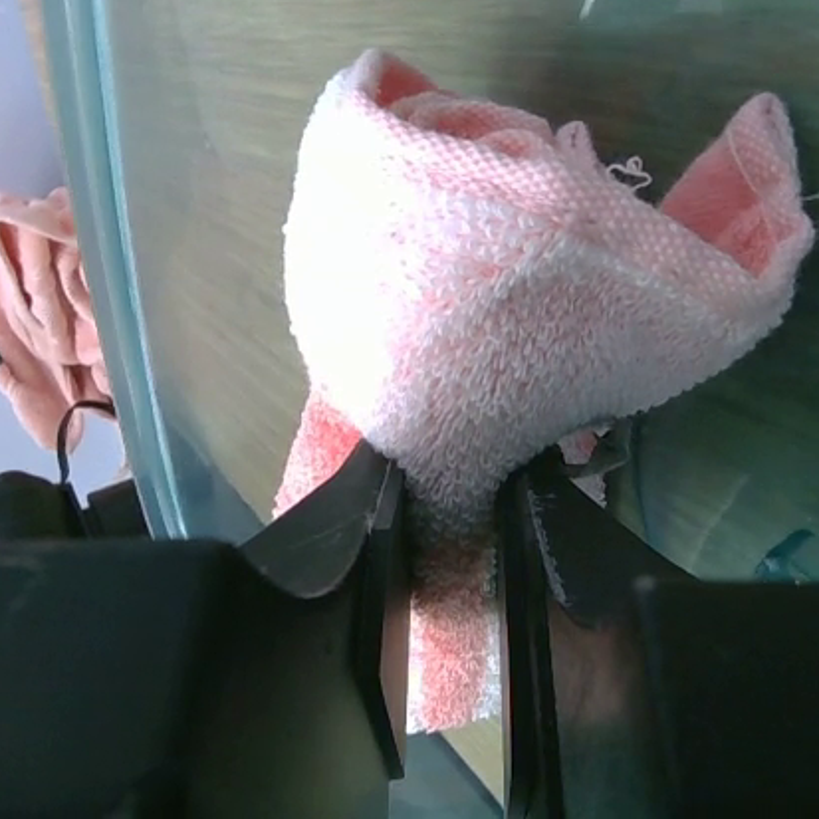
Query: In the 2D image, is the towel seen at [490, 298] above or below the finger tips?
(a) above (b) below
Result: (a) above
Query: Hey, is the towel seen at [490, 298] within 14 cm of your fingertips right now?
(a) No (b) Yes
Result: (b) Yes
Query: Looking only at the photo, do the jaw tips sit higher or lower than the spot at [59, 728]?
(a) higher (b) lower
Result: (a) higher
